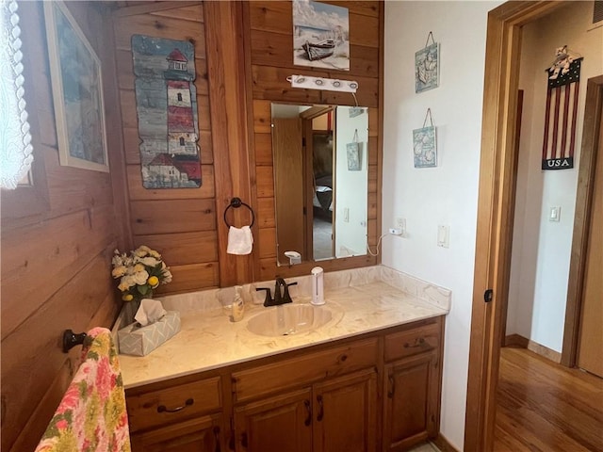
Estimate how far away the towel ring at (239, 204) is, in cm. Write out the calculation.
Edge pixels: (222, 214), (255, 214)
Physical size ~ 17.7 cm
Size in the image = 255 - 222 = 33 px
Focal length ~ 320 px
Distance = focal length * physical size / size in the image = 320 * 17.7 / 33 = 171.6 cm
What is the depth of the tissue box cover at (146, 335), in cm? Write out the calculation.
Edge pixels: (117, 344), (181, 324)
Physical size ~ 27.2 cm
Size in the image = sqrt((181 - 117)**2 + (344 - 324)**2) = 67 px
Distance = focal length * physical size / size in the image = 320 * 27.2 / 67 = 129.9 cm
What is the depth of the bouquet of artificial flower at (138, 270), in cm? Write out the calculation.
Edge pixels: (111, 273), (172, 273)
Physical size ~ 27.4 cm
Size in the image = 172 - 111 = 61 px
Distance = focal length * physical size / size in the image = 320 * 27.4 / 61 = 143.7 cm
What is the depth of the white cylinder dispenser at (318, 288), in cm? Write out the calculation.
Edge pixels: (318, 266), (317, 305)
Physical size ~ 22.1 cm
Size in the image = sqrt((318 - 317)**2 + (305 - 266)**2) = 39 px
Distance = focal length * physical size / size in the image = 320 * 22.1 / 39 = 181.3 cm
